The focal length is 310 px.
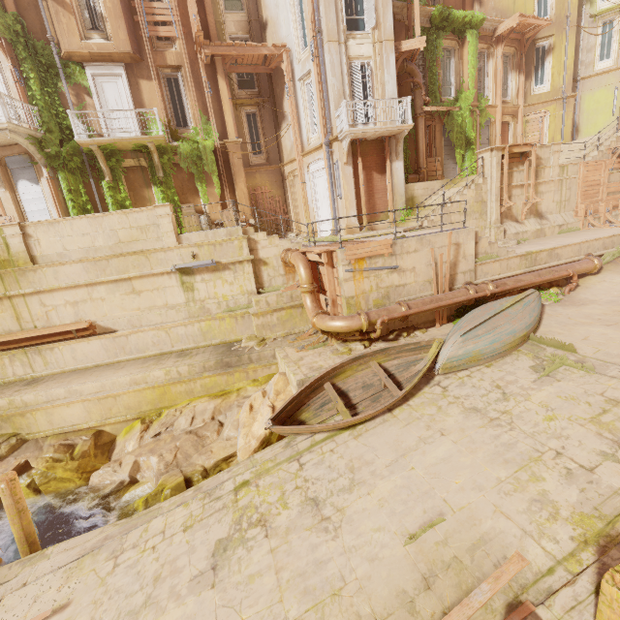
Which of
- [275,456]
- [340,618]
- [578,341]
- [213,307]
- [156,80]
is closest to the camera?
[340,618]

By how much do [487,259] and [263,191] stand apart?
43.4 ft

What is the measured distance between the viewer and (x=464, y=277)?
38.2ft

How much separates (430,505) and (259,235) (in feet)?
34.4

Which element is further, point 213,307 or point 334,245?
point 213,307

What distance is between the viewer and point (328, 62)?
46.0 feet

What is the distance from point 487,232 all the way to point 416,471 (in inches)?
516

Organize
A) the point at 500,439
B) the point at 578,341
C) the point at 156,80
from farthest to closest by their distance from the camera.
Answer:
the point at 156,80 → the point at 578,341 → the point at 500,439

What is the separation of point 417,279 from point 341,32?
1198 centimetres

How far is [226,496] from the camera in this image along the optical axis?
7461mm

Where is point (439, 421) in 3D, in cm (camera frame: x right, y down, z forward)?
(317, 274, 760)

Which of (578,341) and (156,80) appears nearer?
(578,341)

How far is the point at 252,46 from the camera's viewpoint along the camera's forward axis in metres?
15.6

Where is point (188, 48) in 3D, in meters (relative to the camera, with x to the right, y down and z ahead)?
(-6.09, -13.08, 15.53)

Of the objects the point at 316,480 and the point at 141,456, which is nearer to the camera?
the point at 316,480

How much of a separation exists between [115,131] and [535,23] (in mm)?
24903

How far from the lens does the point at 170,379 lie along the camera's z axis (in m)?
11.1

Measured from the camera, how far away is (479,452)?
6.50 meters

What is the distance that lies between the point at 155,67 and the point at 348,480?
777 inches

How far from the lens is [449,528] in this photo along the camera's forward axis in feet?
17.5

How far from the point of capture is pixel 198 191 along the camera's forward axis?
16922 millimetres

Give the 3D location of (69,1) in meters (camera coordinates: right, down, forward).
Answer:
(-10.40, -13.33, 13.39)

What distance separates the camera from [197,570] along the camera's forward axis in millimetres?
6000
